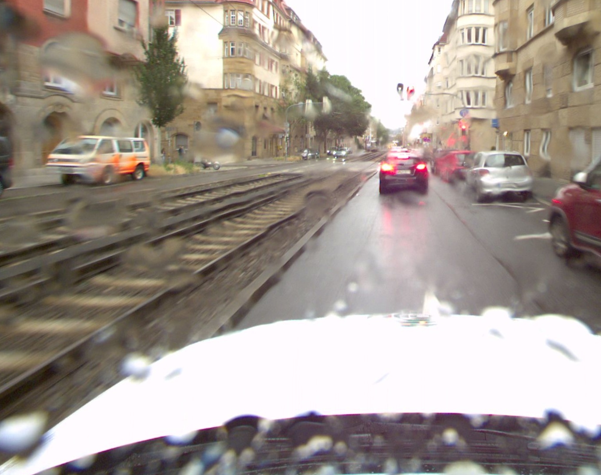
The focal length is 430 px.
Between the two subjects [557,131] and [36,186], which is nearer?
[557,131]

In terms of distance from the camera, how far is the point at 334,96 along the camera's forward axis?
65.5 metres

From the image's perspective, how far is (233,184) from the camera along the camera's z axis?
18.8 meters

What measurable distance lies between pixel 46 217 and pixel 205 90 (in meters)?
39.1

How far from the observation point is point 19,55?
2032 cm

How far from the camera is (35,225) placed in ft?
31.2

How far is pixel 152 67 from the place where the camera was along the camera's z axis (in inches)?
946

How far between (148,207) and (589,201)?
35.5 feet

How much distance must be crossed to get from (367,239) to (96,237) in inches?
184

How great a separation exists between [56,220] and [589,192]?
980 centimetres

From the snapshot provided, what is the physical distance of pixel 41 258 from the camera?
6549 mm

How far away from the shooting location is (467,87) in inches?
1571

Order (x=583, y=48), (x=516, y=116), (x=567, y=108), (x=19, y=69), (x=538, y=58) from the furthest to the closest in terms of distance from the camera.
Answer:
(x=516, y=116) → (x=19, y=69) → (x=538, y=58) → (x=567, y=108) → (x=583, y=48)

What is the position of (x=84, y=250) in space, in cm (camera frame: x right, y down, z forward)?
(-293, 9, 708)

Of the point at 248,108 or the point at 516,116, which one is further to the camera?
the point at 248,108

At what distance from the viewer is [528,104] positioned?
63.6 feet

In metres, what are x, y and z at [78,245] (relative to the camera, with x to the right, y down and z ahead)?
(-3.13, 0.02, 7.34)

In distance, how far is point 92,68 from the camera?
80.0ft

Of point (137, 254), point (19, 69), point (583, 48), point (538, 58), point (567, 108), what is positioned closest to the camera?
point (137, 254)

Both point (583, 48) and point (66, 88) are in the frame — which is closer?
point (583, 48)

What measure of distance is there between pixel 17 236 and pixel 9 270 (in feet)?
11.4

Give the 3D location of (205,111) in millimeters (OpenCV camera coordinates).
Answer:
(-9711, -13185, 46982)

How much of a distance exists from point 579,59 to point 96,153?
62.5 feet
